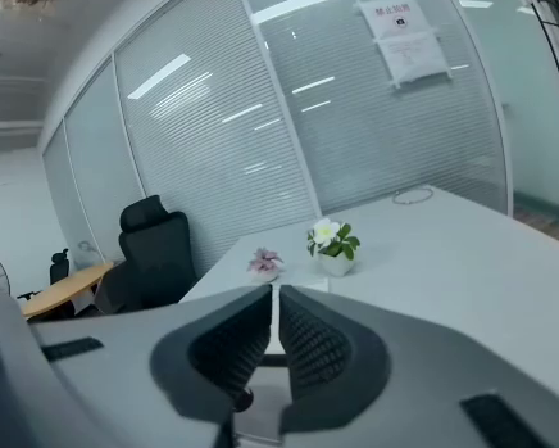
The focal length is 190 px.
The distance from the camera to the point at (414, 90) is 65cm.
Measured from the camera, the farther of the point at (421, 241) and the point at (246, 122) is the point at (246, 122).
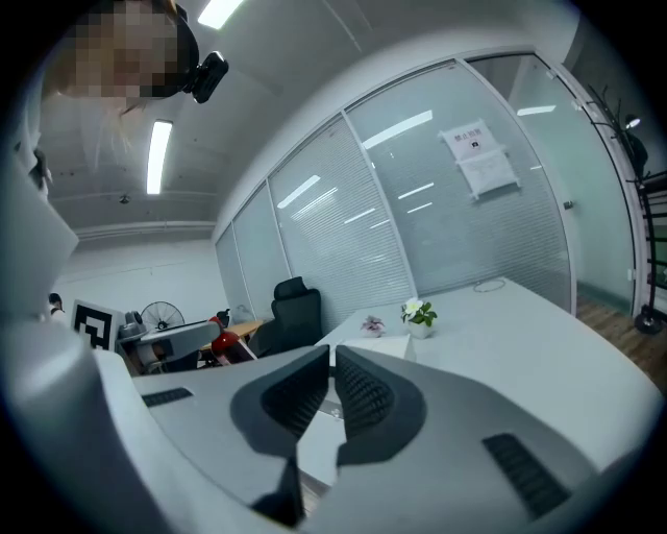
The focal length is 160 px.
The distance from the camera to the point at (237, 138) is 197cm.
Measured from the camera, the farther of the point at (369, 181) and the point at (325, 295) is the point at (325, 295).
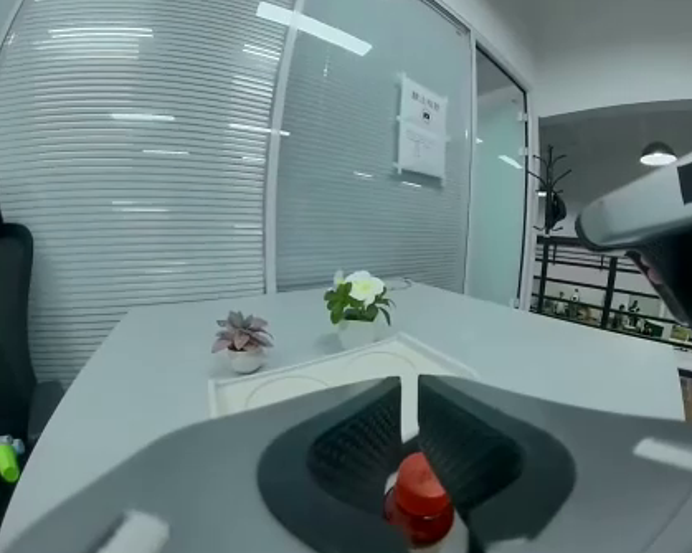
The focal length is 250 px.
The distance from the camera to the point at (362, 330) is 45cm.
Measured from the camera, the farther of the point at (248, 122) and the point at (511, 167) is the point at (511, 167).
